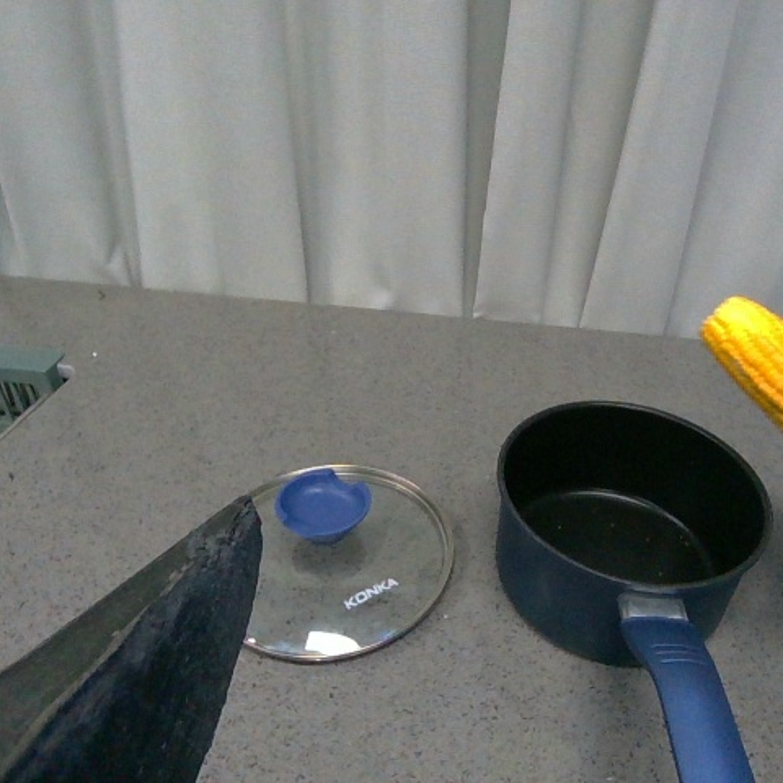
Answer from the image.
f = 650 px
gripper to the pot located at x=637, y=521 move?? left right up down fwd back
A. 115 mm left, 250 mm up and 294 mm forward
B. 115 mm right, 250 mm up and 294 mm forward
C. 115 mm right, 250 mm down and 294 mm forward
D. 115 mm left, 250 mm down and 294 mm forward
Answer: C.
